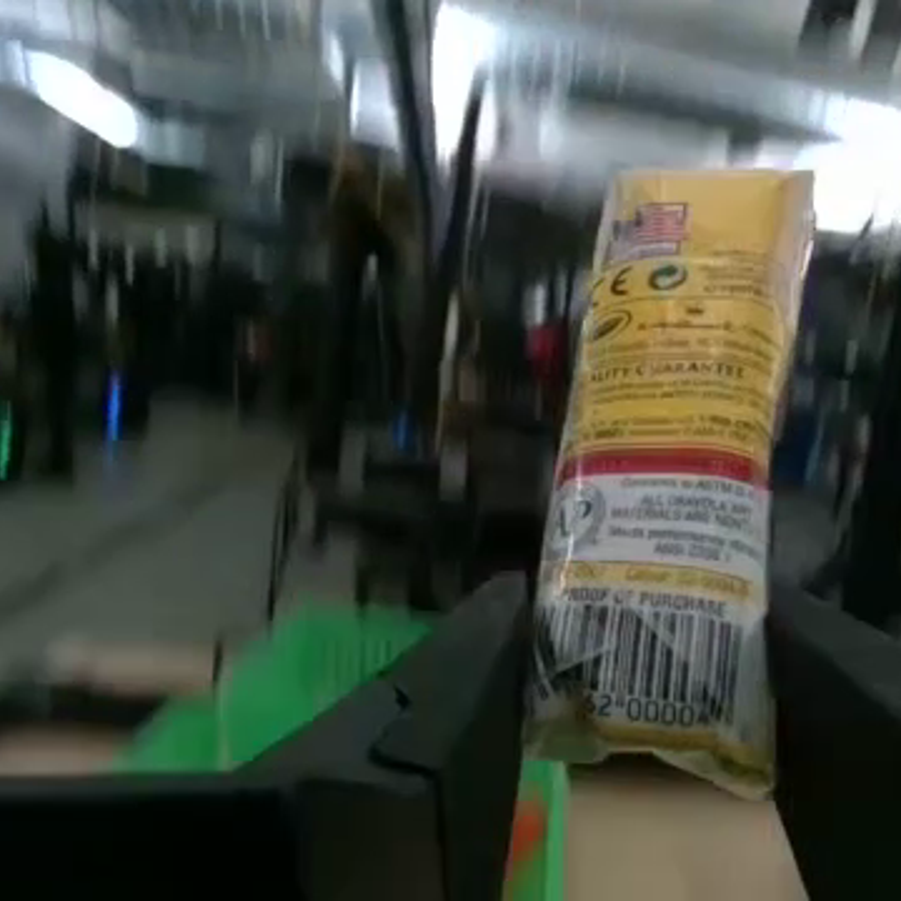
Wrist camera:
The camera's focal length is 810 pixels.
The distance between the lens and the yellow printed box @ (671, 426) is 3.9 inches.
